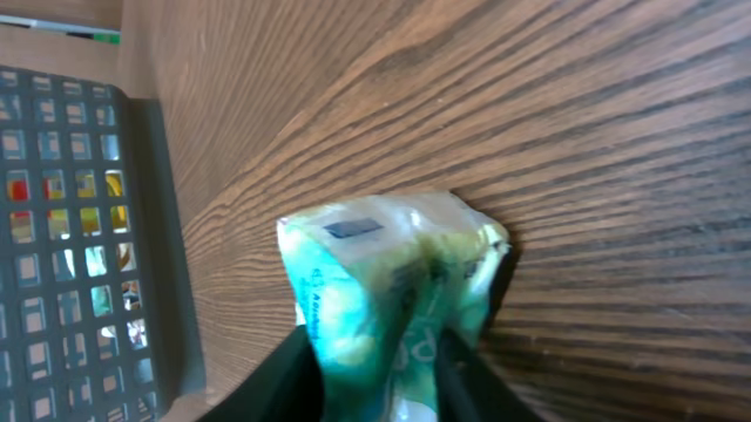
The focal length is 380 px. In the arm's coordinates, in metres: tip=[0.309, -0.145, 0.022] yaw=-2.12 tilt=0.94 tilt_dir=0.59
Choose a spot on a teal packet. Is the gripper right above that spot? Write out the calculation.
Teal packet: pixel (392, 258)
Where the gripper would land: (448, 319)
Gap right in the image ≈ 0.013 m, after correcting for the viewing angle (in raw pixels, the point is left of the landing spot)
Gap up in the image ≈ 0.026 m
Image right, in the arm's axes = (cos(yaw), sin(yaw)) = (cos(-2.12), sin(-2.12)) = (-0.522, -0.853)
Image up, in the arm's axes = (-sin(yaw), cos(yaw)) = (0.853, -0.522)
Move = gap right × image right + gap up × image up = 0.013 × (-0.522, -0.853) + 0.026 × (0.853, -0.522) = (0.015, -0.025) m
Goal = tip + move = (0.309, -0.145) + (0.015, -0.025) = (0.324, -0.170) m
Length of the move = √(0.015² + (-0.025)²) = 0.029 m
Lined up (within 0.02 m)? 0.029 ≥ 0.02, so no
